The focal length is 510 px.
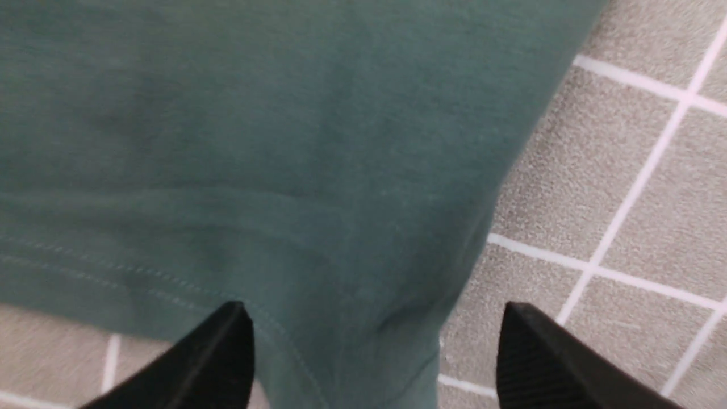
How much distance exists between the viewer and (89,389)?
0.162 meters

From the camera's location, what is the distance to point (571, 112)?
0.135 m

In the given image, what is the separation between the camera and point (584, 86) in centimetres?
13.2

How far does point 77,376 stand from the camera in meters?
0.160

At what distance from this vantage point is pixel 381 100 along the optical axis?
129mm

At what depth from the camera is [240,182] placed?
0.138m

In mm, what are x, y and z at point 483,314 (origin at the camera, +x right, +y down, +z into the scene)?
(36, 33, 160)

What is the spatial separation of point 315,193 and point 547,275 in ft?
0.245

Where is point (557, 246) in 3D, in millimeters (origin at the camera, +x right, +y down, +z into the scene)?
(56, 10, 152)

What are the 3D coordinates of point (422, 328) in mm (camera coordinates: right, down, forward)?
(17, 36, 157)

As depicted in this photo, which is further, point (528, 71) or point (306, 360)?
point (306, 360)

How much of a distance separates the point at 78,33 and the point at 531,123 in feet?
0.370

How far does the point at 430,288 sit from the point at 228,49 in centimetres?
8.5

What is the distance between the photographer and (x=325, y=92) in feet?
0.425

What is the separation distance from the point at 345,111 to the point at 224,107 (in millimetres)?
30

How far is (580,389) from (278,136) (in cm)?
9.0

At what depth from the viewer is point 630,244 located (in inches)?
5.98

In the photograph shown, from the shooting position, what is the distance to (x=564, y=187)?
0.144 metres

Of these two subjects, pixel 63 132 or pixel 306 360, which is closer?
pixel 63 132

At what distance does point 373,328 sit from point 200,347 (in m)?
0.071
